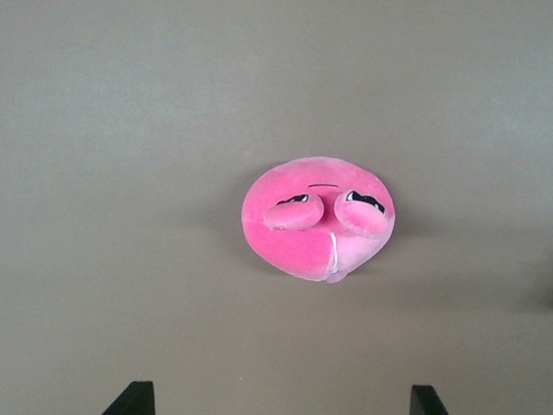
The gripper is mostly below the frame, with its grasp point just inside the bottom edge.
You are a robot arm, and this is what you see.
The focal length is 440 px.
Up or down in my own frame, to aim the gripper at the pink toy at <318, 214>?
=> Up
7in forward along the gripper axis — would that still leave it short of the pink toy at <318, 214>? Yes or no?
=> Yes
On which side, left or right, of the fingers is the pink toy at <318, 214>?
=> Right
